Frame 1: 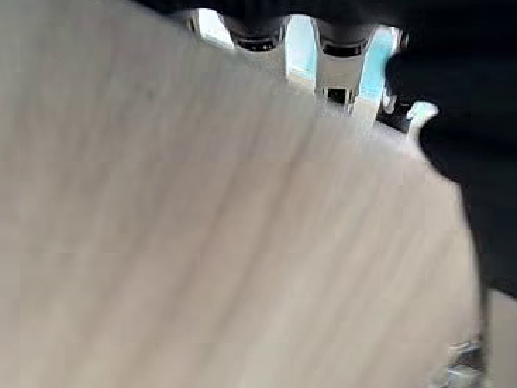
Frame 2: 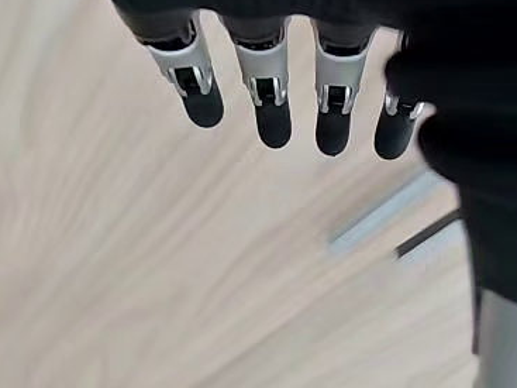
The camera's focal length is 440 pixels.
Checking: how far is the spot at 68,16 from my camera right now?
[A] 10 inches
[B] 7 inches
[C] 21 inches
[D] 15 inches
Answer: [A]
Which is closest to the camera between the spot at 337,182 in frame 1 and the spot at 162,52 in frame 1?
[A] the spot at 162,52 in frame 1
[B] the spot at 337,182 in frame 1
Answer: [A]
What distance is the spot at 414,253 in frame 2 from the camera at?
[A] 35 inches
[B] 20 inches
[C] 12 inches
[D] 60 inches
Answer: [C]
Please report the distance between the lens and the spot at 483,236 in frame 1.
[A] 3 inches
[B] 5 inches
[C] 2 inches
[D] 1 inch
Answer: [A]
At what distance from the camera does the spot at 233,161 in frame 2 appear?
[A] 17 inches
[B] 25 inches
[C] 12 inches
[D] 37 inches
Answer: [C]
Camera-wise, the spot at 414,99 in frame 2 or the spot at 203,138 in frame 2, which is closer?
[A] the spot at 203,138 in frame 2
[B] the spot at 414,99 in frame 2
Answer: [B]
